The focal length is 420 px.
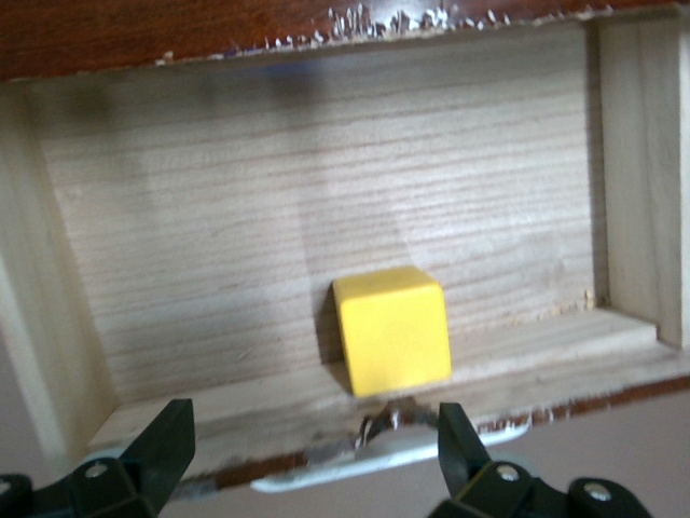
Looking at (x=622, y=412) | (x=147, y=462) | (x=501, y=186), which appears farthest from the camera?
(x=622, y=412)

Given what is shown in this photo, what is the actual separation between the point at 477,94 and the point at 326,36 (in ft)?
0.404

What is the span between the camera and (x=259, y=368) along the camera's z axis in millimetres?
241

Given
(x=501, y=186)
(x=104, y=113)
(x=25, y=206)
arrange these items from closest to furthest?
1. (x=25, y=206)
2. (x=104, y=113)
3. (x=501, y=186)

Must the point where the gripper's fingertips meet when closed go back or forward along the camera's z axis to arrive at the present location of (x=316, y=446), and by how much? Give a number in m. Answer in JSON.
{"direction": "forward", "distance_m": 0.020}

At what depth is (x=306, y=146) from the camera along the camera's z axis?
0.736 feet

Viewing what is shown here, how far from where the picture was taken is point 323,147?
8.87 inches

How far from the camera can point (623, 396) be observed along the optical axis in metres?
0.195

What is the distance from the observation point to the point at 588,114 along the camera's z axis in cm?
23.8

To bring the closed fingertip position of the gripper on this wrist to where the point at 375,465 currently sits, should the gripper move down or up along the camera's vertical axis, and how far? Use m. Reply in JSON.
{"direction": "down", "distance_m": 0.045}

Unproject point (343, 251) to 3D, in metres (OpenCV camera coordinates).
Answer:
(-0.002, -0.005, 0.236)

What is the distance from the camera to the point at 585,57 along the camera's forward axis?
23.3cm

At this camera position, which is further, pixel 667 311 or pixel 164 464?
pixel 667 311

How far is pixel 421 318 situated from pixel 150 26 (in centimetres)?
15.6

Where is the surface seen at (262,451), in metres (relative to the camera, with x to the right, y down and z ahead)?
(-0.038, 0.085, 0.185)

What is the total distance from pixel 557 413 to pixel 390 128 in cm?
16.5

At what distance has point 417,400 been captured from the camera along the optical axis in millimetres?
205

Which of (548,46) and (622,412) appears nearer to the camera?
(548,46)

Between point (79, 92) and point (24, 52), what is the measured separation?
8.8 centimetres

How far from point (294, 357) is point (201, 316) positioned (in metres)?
0.058

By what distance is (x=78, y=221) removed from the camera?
0.716 feet

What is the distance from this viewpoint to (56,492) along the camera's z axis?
10.2 centimetres

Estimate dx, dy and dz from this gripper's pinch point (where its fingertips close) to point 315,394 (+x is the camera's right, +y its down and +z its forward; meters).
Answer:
(-0.006, 0.010, 0.053)

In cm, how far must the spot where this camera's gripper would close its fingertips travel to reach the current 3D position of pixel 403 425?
5.7

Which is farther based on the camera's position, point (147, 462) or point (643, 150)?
point (643, 150)

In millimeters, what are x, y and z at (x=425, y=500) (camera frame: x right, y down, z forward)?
(56, 174, 301)

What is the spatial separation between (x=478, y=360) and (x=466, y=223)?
0.077m
